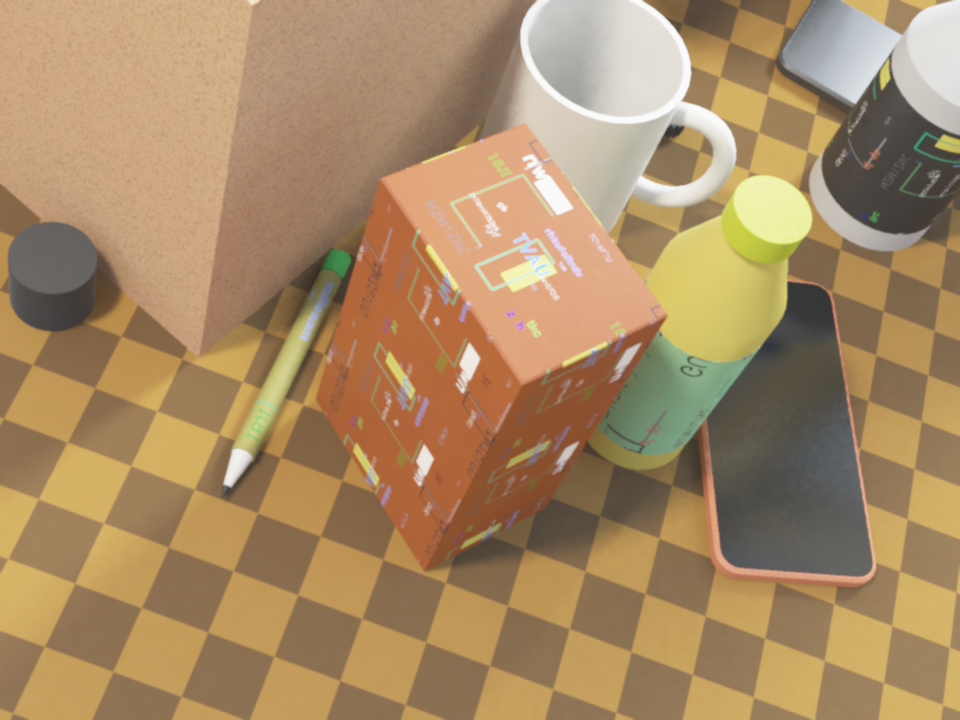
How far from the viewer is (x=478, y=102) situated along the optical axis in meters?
0.73

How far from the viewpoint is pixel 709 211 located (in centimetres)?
76.4

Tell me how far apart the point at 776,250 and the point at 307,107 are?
7.05 inches

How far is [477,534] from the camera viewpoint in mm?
629

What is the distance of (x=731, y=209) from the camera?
1.819 feet

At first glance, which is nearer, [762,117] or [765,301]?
[765,301]

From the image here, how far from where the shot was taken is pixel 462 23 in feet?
2.09

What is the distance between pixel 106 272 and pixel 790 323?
0.32 metres

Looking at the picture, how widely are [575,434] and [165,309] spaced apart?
18.8 centimetres

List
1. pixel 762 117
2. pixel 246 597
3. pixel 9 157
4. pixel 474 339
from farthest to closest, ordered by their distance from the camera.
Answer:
pixel 762 117 > pixel 9 157 > pixel 246 597 > pixel 474 339

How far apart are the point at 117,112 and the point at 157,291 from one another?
0.10m

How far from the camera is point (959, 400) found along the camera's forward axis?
74.1cm

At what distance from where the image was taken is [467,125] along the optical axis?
741 mm

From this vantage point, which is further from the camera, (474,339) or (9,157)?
(9,157)

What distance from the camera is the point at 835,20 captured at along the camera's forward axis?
843mm

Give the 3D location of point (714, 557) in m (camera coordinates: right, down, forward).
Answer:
(0.101, 0.085, 0.661)

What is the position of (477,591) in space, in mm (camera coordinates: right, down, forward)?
(-1, 96, 632)
